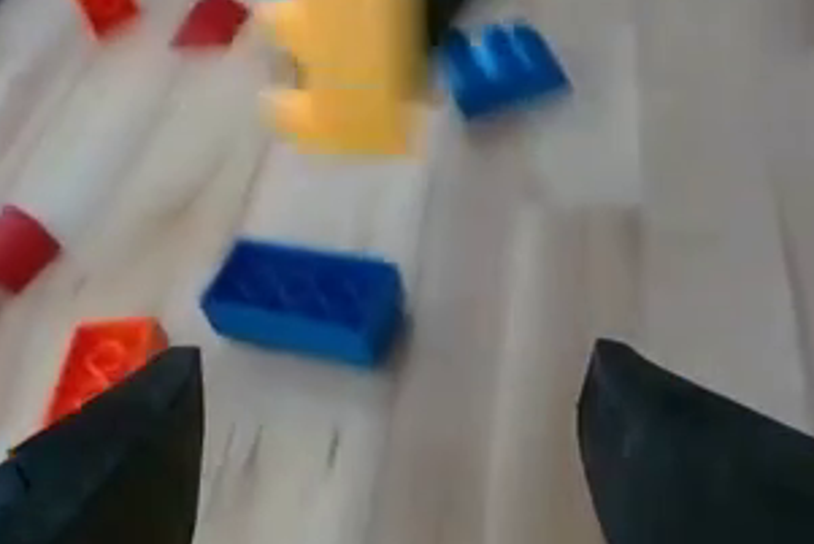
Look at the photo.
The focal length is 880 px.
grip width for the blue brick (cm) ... 4
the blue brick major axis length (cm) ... 7
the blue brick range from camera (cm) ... 30
